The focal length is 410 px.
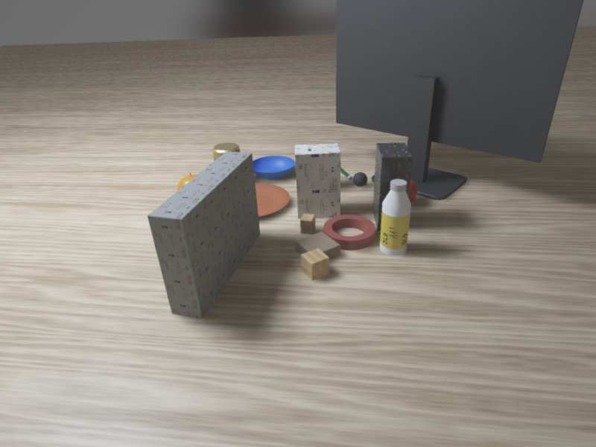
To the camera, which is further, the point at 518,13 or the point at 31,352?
the point at 518,13

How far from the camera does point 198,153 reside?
142.4cm

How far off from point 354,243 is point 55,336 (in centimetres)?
56.1

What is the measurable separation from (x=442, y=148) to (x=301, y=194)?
2.134 ft

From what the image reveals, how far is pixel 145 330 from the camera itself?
2.217 ft

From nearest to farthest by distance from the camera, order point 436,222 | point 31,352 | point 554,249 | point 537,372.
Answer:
point 537,372 < point 31,352 < point 554,249 < point 436,222

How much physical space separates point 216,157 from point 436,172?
0.618 meters

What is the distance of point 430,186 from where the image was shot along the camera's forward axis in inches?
42.80

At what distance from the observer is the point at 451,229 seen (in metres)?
0.914

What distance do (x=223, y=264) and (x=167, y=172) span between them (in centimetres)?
63.4

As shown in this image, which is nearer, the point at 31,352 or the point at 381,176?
the point at 31,352

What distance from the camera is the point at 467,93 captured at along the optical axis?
962 millimetres

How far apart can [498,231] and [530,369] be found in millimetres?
388

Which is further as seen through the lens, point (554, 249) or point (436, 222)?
point (436, 222)

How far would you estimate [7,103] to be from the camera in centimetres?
225.7

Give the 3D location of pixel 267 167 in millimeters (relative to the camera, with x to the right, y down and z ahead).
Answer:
(-94, -169, 1255)

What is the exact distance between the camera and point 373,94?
1.129 meters

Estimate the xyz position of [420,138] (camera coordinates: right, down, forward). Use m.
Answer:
(0.315, -0.219, 1.058)

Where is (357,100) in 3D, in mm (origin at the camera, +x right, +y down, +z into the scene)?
(171, -349, 1172)

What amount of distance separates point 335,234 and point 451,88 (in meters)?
0.463

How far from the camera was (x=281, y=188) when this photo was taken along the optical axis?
43.45 inches

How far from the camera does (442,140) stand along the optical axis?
3.442 ft

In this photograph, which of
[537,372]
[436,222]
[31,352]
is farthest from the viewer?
[436,222]
